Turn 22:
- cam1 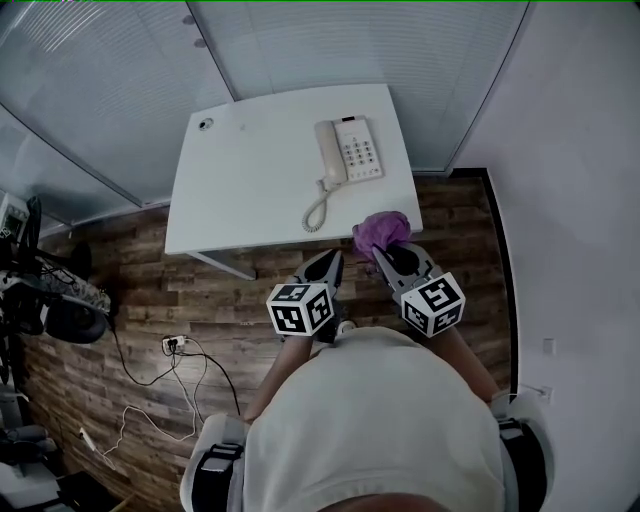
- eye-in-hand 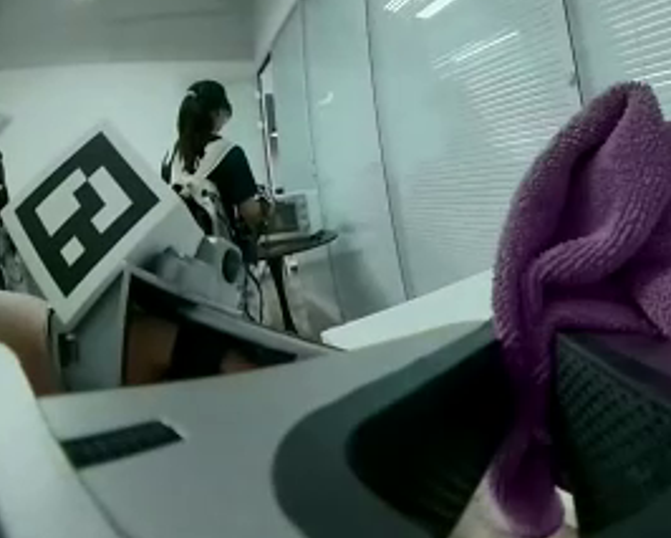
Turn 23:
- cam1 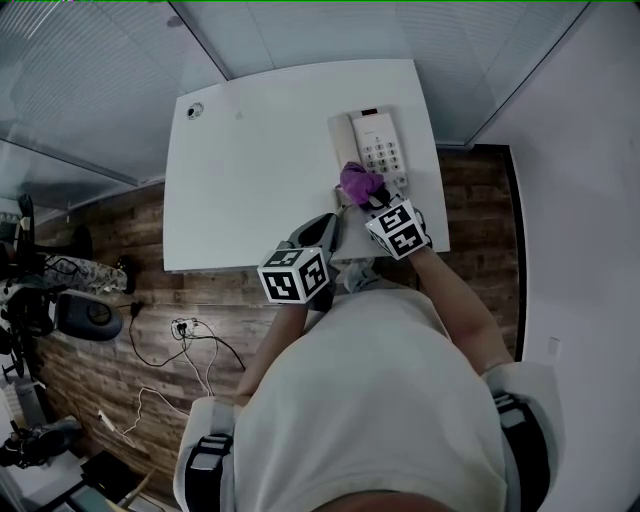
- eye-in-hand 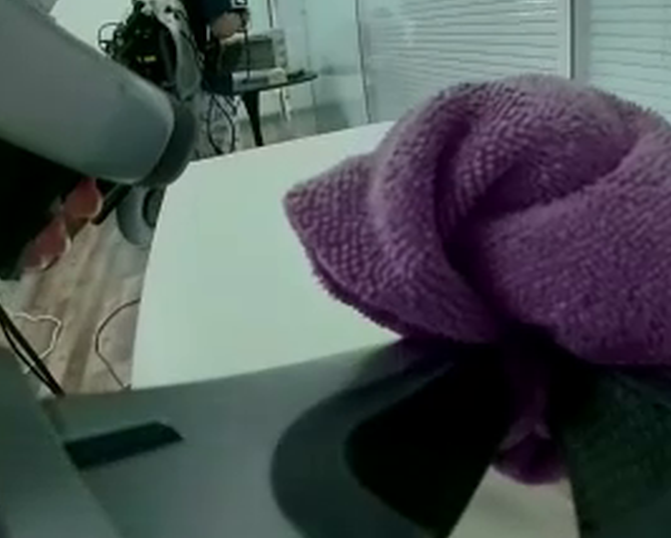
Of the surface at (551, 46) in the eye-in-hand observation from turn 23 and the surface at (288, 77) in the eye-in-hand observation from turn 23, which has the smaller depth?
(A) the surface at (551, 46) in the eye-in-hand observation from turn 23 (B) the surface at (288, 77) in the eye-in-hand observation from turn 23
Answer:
(A) the surface at (551, 46) in the eye-in-hand observation from turn 23
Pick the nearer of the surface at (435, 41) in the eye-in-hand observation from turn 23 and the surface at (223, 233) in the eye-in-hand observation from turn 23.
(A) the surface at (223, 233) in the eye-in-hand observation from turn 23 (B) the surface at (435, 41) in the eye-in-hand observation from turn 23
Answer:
(A) the surface at (223, 233) in the eye-in-hand observation from turn 23
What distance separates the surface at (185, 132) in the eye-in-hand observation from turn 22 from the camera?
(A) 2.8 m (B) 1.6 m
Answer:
(B) 1.6 m
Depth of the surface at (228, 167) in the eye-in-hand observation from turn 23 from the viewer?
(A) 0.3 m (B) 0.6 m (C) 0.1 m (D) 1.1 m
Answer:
(B) 0.6 m
